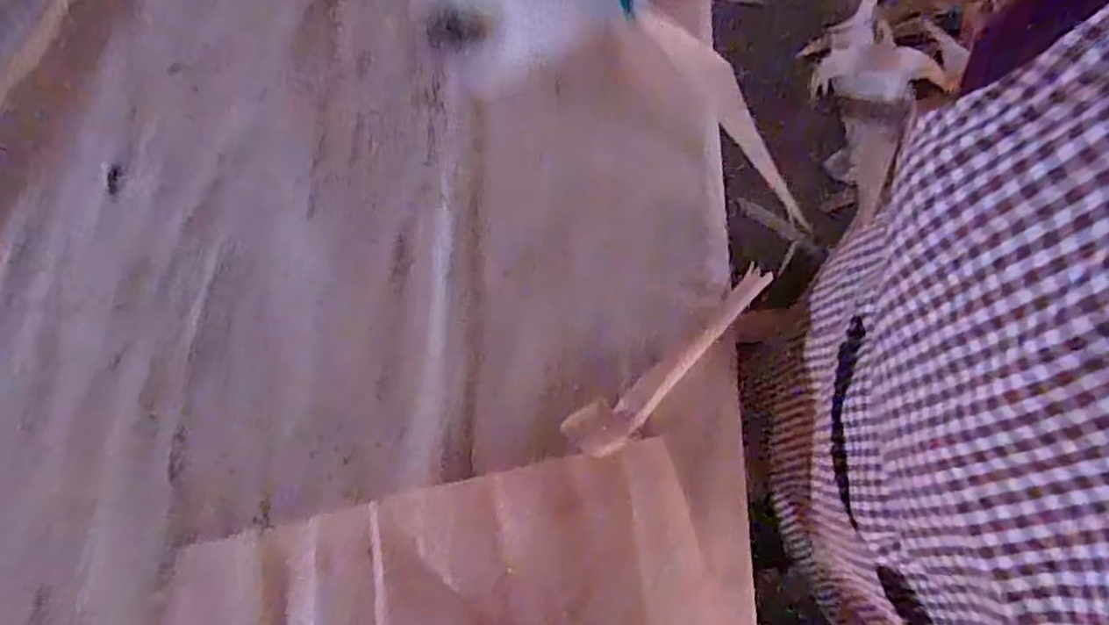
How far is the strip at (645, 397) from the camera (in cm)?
53.4
